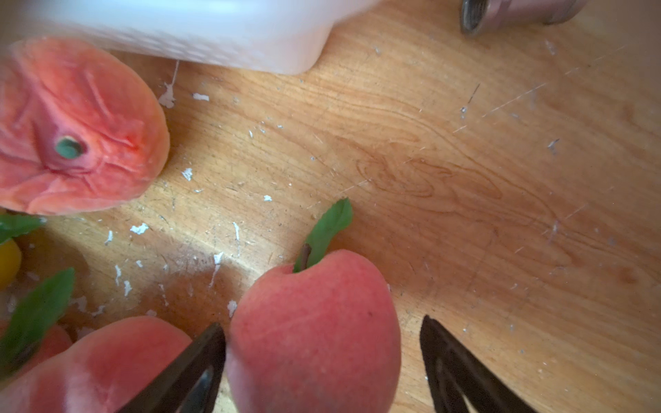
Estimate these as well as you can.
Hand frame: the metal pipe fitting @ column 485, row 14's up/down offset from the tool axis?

113 millimeters up

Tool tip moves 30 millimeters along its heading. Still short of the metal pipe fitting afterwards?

yes

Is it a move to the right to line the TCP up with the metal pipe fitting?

yes

